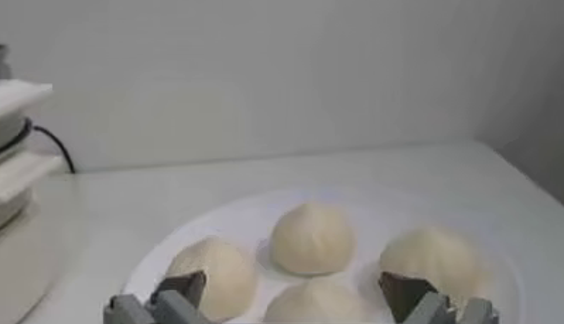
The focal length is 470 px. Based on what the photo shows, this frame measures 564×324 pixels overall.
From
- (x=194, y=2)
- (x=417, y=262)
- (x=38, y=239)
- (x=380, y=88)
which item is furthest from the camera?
(x=380, y=88)

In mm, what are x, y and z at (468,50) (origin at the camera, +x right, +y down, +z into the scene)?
(276, -165, 702)

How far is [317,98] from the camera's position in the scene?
711 millimetres

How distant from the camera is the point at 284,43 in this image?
677mm

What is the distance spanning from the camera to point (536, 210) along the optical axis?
0.533 meters

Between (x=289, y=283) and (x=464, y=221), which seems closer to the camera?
(x=289, y=283)

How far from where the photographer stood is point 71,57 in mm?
670

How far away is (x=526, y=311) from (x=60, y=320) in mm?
392

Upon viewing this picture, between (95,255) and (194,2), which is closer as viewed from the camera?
(95,255)

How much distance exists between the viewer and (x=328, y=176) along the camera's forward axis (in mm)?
652

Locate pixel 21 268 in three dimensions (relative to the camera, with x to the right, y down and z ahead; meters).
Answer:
(-0.216, 0.088, 0.380)

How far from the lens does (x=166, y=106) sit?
702 mm

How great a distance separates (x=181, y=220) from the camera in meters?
0.554

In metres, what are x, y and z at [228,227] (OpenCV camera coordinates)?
(-0.057, 0.069, 0.495)

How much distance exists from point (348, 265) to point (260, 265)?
8.3cm

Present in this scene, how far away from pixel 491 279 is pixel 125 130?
0.544 m

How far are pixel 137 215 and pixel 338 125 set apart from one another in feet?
1.083

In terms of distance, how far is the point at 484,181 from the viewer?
2.016 ft

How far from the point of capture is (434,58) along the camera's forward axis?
27.65 inches

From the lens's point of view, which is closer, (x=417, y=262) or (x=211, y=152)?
(x=417, y=262)

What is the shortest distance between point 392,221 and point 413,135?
0.278 metres

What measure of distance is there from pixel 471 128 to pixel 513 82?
0.296ft

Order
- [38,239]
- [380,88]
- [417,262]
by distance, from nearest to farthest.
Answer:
1. [417,262]
2. [38,239]
3. [380,88]
